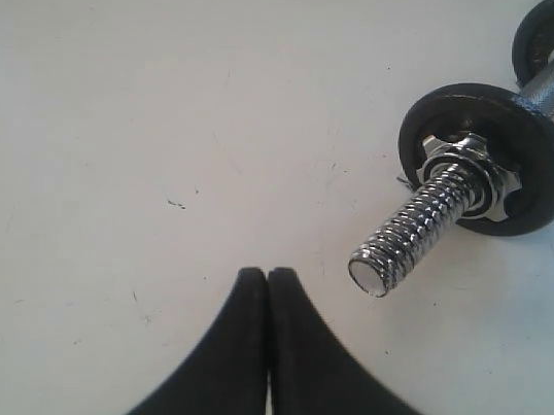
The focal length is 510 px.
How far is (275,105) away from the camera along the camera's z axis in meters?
0.38

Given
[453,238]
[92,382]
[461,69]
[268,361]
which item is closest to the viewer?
[268,361]

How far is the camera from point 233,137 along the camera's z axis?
355 millimetres

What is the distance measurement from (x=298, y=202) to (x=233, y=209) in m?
0.04

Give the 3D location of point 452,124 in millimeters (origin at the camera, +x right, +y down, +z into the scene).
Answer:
(88, -42, 258)

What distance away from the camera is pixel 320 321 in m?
0.09

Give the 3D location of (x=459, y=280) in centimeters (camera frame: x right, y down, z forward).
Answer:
(9.3, 3.7, 26.6)

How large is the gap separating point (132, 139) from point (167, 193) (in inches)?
2.57

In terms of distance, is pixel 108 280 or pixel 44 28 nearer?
pixel 108 280

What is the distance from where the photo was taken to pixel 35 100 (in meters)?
0.39

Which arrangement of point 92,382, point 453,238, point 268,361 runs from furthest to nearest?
point 453,238
point 92,382
point 268,361

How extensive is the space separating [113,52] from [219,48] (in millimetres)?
96

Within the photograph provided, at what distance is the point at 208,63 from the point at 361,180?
0.631 ft

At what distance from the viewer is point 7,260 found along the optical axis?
275mm

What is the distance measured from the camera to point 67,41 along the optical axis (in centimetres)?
46.2

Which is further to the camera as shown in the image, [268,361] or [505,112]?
[505,112]

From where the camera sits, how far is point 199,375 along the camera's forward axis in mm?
75

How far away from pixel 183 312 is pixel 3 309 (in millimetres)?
89

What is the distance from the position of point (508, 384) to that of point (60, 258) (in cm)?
22.6

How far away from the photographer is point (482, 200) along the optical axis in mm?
252

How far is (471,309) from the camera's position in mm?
254

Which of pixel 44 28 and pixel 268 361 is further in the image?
pixel 44 28

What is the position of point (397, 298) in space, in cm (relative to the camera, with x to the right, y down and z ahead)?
(6.0, 4.4, 25.9)
